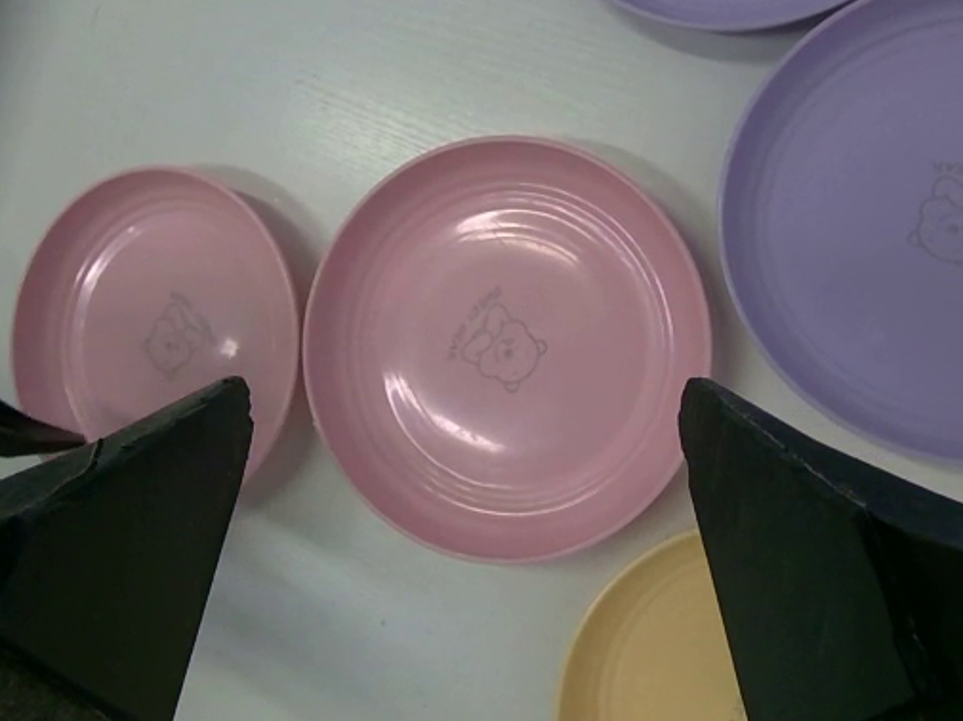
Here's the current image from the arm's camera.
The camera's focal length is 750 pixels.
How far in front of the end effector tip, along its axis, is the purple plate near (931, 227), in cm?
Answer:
The purple plate near (931, 227): 14.4 centimetres.
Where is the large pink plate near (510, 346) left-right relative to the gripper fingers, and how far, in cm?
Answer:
Looks like 1.5 centimetres to the right.
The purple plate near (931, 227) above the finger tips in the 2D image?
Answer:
Yes.
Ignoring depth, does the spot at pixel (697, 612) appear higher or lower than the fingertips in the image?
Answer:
The spot at pixel (697, 612) is lower in the image.
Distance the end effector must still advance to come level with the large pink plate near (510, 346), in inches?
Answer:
5.4 inches or so.
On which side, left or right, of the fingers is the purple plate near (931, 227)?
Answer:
I'd say right.
